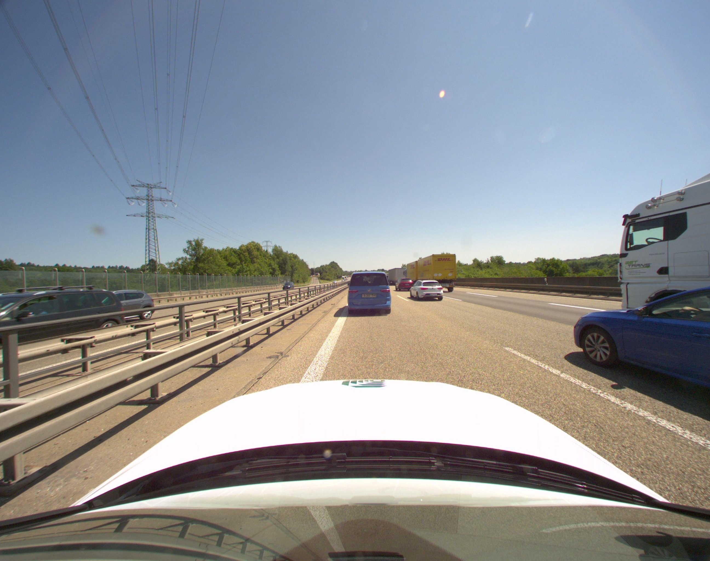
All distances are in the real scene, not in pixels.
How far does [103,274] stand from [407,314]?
1167 inches

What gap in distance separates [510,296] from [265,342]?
20171mm

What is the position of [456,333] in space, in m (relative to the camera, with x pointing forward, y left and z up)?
(7.19, -2.62, -1.46)

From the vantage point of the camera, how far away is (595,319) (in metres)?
4.61

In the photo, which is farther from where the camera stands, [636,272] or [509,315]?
[509,315]

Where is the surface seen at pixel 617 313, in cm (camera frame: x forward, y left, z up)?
(430, -416, -56)

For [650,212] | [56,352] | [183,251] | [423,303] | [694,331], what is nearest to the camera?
[694,331]

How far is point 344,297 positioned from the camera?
73.3 feet

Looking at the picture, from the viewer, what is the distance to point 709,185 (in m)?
5.57

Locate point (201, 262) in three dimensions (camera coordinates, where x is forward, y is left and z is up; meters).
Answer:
(76.38, 45.59, 4.65)

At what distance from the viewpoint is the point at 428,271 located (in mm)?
29976

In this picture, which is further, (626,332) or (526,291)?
(526,291)

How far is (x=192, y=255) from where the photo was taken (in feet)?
254

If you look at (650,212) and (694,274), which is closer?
(694,274)

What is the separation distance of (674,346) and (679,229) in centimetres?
444

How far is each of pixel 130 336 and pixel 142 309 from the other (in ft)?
8.25

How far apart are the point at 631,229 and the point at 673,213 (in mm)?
1066

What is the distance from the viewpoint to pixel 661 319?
358 cm

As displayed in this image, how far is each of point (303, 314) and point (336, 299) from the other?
27.1ft

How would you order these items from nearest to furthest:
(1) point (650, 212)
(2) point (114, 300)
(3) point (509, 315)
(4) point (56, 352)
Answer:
(4) point (56, 352)
(1) point (650, 212)
(2) point (114, 300)
(3) point (509, 315)

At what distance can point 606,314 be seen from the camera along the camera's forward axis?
14.6 feet

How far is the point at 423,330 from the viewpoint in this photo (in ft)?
25.5

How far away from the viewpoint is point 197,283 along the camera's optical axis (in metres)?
38.9
